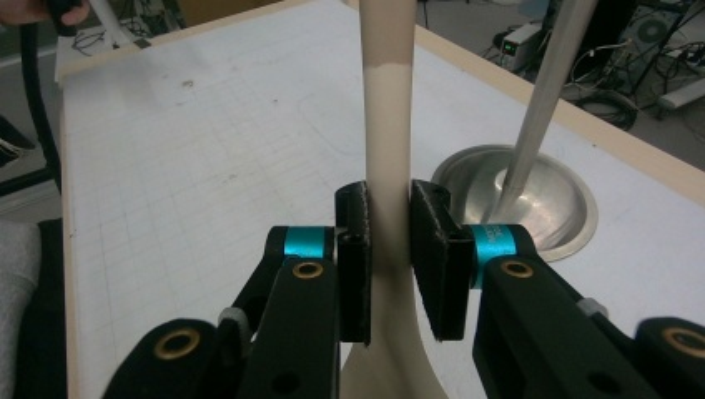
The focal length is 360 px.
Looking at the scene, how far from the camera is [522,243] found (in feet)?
0.26

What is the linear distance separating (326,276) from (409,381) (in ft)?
0.23

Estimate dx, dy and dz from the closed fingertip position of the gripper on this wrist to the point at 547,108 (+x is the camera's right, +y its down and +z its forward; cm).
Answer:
(13.2, -7.4, 14.6)

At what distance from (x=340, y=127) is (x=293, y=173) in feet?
0.30

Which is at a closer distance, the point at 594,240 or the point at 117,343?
the point at 117,343

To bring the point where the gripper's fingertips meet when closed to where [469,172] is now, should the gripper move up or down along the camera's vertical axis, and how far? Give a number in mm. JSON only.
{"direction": "up", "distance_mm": 36}

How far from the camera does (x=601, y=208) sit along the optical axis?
320 millimetres

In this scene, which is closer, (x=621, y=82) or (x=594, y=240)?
(x=594, y=240)

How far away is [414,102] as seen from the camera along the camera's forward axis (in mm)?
457

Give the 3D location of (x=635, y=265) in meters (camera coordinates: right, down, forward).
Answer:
(0.223, 0.051, 0.281)

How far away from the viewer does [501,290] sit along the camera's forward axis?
6.3cm

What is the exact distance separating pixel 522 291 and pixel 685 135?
1.74 meters

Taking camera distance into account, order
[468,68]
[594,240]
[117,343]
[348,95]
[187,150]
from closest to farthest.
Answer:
1. [117,343]
2. [594,240]
3. [187,150]
4. [348,95]
5. [468,68]

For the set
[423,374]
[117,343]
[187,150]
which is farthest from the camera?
[187,150]

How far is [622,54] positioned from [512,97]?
140.1 cm

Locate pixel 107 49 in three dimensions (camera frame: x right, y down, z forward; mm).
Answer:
(-1340, -827, 1960)

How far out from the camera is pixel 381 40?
0.302ft

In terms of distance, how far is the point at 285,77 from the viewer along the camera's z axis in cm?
52.7

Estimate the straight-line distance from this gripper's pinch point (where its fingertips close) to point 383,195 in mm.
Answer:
11

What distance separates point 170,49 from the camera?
2.060ft

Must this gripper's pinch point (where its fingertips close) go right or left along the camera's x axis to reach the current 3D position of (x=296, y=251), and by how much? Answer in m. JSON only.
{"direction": "left", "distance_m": 0.022}

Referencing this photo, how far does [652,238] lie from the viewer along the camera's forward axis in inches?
11.63

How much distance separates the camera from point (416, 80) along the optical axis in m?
0.49

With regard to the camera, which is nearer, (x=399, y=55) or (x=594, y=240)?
(x=399, y=55)

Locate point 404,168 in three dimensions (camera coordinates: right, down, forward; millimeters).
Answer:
(16, -9, 106)

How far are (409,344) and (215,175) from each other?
33.1 centimetres

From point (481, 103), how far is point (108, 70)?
0.59 meters
